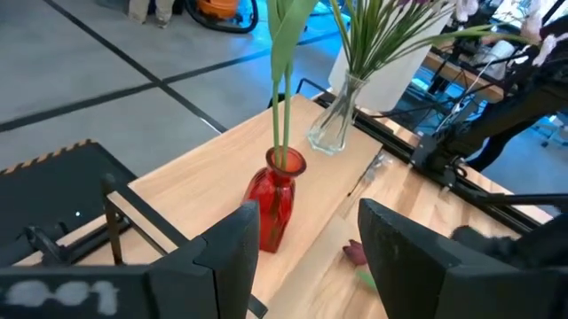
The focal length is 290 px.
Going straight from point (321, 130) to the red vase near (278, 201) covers 0.2m.
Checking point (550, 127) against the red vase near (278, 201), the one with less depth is the red vase near (278, 201).
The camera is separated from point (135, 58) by 2.4m.
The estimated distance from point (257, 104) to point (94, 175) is 1.3m.
